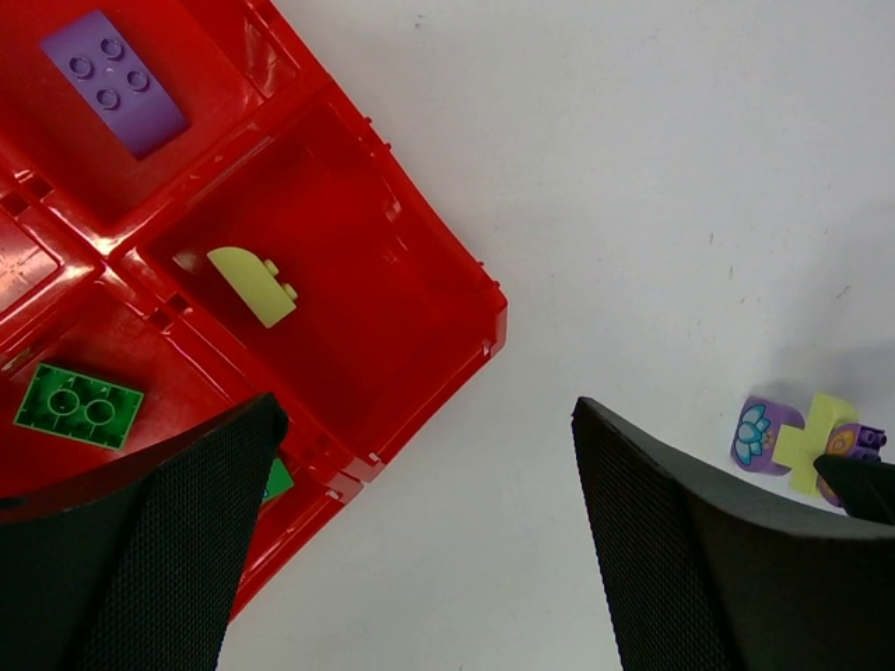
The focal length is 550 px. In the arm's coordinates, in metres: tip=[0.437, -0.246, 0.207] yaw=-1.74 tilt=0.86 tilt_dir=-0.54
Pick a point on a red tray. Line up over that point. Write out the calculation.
Red tray: pixel (381, 313)
Where the gripper would land: (313, 340)
Error right in the image ≈ 0.041 m
Error up in the image ≈ 0.015 m
Image right, in the arm's axes = (cos(yaw), sin(yaw)) = (cos(-1.74), sin(-1.74)) = (-0.168, -0.986)
Image up, in the arm's axes = (-sin(yaw), cos(yaw)) = (0.986, -0.168)
Move = error right · image right + error up · image up = 0.041 · (-0.168, -0.986) + 0.015 · (0.986, -0.168) = (0.008, -0.043) m
Target = tip + move = (0.437, -0.246) + (0.008, -0.043) = (0.445, -0.289) m
Length of the move = √(0.008² + (-0.043)²) = 0.044 m
Lined up before the move (within 0.02 m)? 0.044 ≥ 0.02, so no
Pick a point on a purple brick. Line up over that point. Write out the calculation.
Purple brick: pixel (98, 62)
Where the gripper would land: (313, 340)
Error right in the image ≈ -0.101 m
Error up in the image ≈ 0.133 m
Image right, in the arm's axes = (cos(yaw), sin(yaw)) = (cos(-1.74), sin(-1.74)) = (-0.168, -0.986)
Image up, in the arm's axes = (-sin(yaw), cos(yaw)) = (0.986, -0.168)
Move = error right · image right + error up · image up = -0.101 · (-0.168, -0.986) + 0.133 · (0.986, -0.168) = (0.148, 0.077) m
Target = tip + move = (0.437, -0.246) + (0.148, 0.077) = (0.585, -0.169) m
Length of the move = √(0.148² + 0.077²) = 0.167 m
Lined up before the move (within 0.02 m)? 0.167 ≥ 0.02, so no
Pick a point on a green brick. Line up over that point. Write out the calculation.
Green brick: pixel (66, 404)
Where the gripper would land: (313, 340)
Error right in the image ≈ -0.121 m
Error up in the image ≈ -0.027 m
Image right, in the arm's axes = (cos(yaw), sin(yaw)) = (cos(-1.74), sin(-1.74)) = (-0.168, -0.986)
Image up, in the arm's axes = (-sin(yaw), cos(yaw)) = (0.986, -0.168)
Move = error right · image right + error up · image up = -0.121 · (-0.168, -0.986) + (-0.027) · (0.986, -0.168) = (-0.006, 0.124) m
Target = tip + move = (0.437, -0.246) + (-0.006, 0.124) = (0.431, -0.122) m
Length of the move = √((-0.006)² + 0.124²) = 0.124 m
Lined up before the move (within 0.02 m)? 0.124 ≥ 0.02, so no
